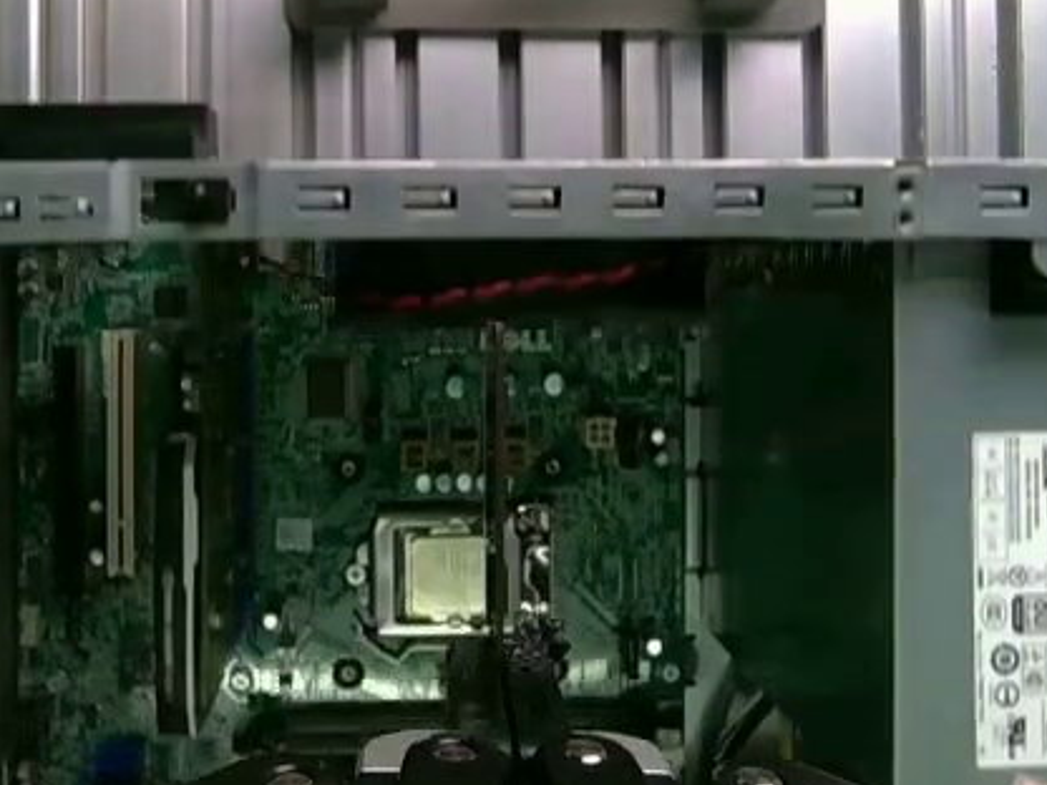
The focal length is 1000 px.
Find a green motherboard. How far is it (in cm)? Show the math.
Position in the image: (257, 466)
Opposite edges: (18, 545), (685, 545)
Size in the image = 685 − 18 = 667 px
Physical size ≈ 24.4 cm
Depth = focal length × physical size ÷ size in the image = 1000 × 24.4 ÷ 667 = 36.6 cm
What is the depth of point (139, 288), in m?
0.363
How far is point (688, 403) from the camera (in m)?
0.381
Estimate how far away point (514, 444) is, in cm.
36.8
